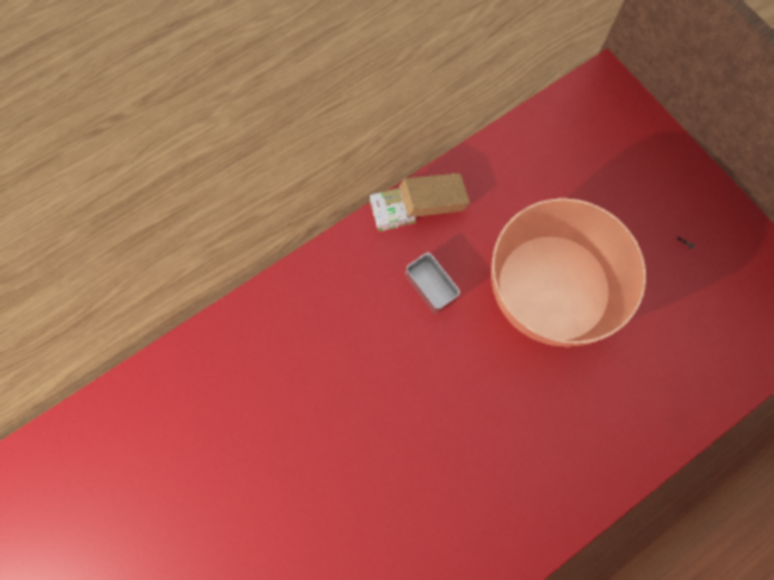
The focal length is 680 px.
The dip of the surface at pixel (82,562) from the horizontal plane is 0 degrees.
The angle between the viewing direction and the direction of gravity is 17 degrees.
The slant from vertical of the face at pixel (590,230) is 16 degrees.
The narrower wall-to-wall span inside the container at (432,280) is 1.7 in.
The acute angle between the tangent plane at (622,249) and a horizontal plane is 79 degrees.
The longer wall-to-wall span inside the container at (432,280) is 3.1 in.
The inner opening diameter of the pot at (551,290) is 8.4 in.
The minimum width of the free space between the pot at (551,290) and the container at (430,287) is 2.0 in.
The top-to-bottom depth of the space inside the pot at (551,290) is 3.6 in.
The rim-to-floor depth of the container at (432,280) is 1.2 in.
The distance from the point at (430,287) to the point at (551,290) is 7.4 in.
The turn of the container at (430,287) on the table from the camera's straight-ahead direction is 37 degrees.
